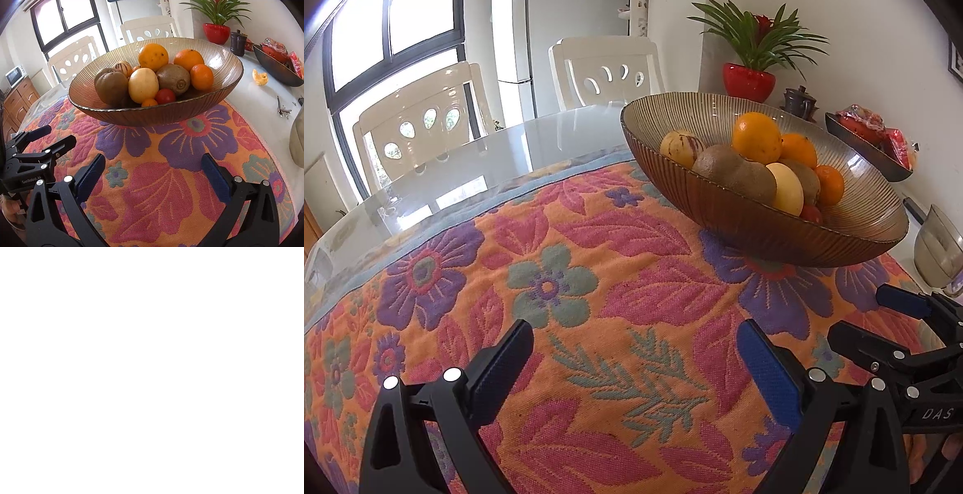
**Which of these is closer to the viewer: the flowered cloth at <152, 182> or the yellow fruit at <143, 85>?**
The flowered cloth, I think.

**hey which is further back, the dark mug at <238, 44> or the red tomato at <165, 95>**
the dark mug

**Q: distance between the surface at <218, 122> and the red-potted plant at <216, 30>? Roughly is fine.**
That's roughly 57cm.

